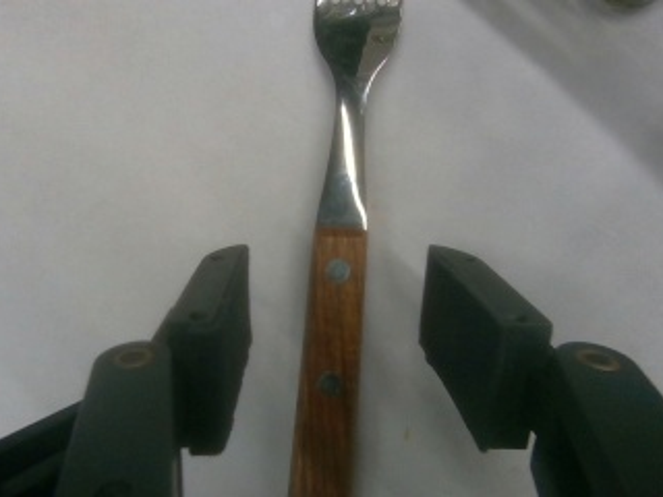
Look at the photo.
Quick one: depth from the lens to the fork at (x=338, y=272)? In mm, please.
About 111 millimeters
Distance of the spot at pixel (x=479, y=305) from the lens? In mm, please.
About 76 millimeters
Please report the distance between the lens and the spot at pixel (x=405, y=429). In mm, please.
About 120 millimeters
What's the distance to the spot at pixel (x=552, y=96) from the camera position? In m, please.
About 0.126 meters
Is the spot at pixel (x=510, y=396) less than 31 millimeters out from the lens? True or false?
False
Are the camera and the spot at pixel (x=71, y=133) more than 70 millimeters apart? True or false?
True
